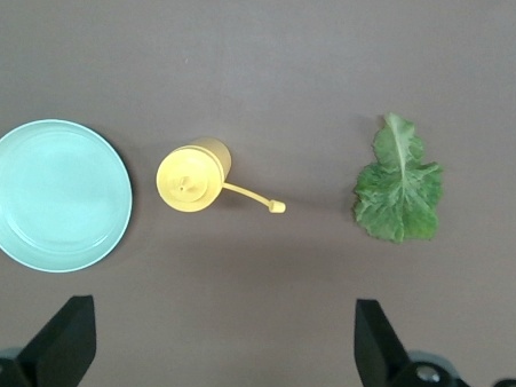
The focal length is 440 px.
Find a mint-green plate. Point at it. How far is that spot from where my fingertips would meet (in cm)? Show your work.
Where the fingertips would meet: at (229, 309), depth ≈ 16.4 cm
Mint-green plate: at (54, 191), depth ≈ 58.2 cm
Forward = object depth - fingertip depth = 58.2 - 16.4 = 41.8 cm
Right of the fingertips ≈ -25.9 cm
Down from the fingertips ≈ -0.3 cm
Distance = √(forward² + right² + down²) = √(41.8² + (-25.9)² + (-0.3)²) = 49.2 cm
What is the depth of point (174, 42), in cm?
57.3
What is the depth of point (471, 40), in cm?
57.3
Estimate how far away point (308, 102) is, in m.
0.58
